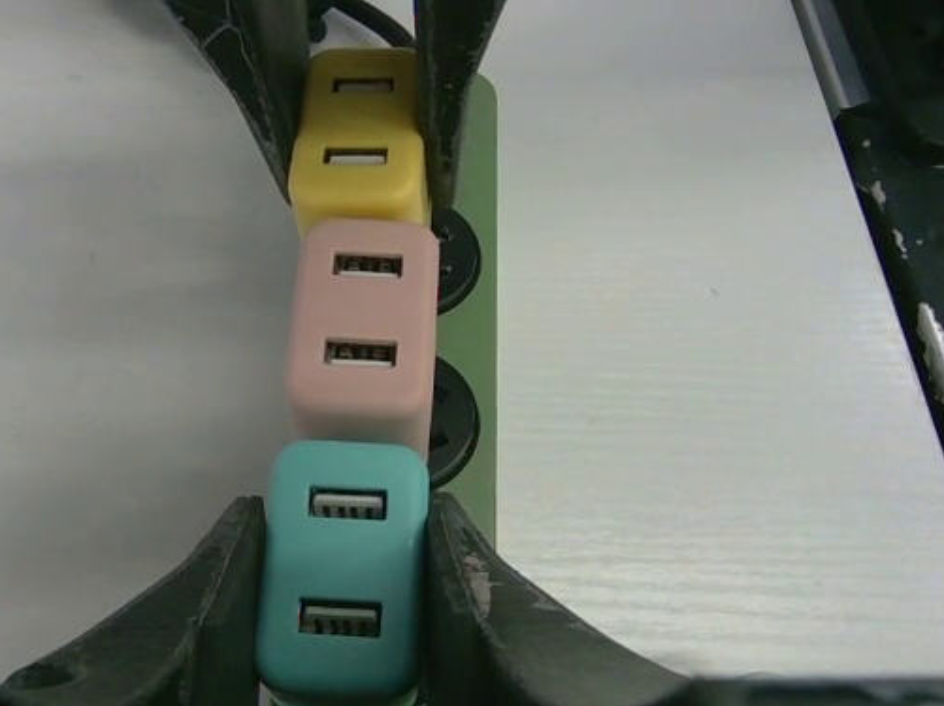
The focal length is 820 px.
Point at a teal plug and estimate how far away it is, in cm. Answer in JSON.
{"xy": [351, 490], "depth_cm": 12.9}
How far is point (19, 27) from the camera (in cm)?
28.8
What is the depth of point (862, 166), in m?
0.26
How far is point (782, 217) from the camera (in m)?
0.25
